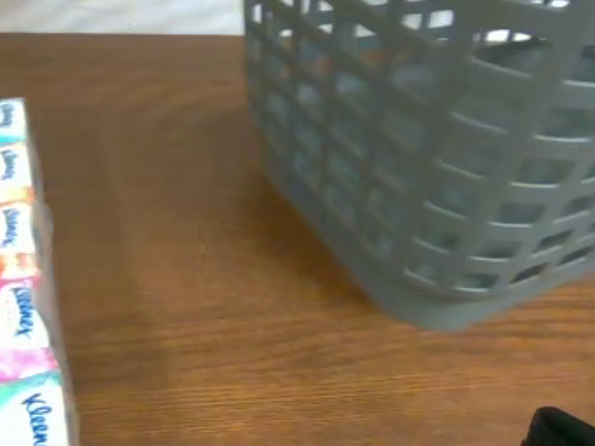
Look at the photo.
The surface at (458, 49) is how far from the camera? Answer in cm.

20.5 centimeters or so.

Depth difference? the surface at (134, 9) vs. the surface at (163, 144). Answer in cm.

13.7 centimeters more distance.

Depth estimate for the surface at (568, 323), please. Answer in cm.

Roughly 33.6 centimeters from the viewpoint.

I'd like the distance from the camera to the surface at (181, 276). Answer in cm.

Somewhere near 32.1 centimeters.

Tell me how far into the scene the surface at (410, 400) sits, measured from the camera. Answer in cm.

About 28.0 centimeters from the camera.

Check: the surface at (330, 80) nearer than 60 centimeters to camera? Write 1 for yes and 0 for no.

1

dist the surface at (330, 80) to the surface at (410, 400)? Answer in cm.

Somewhere around 16.0 centimeters.

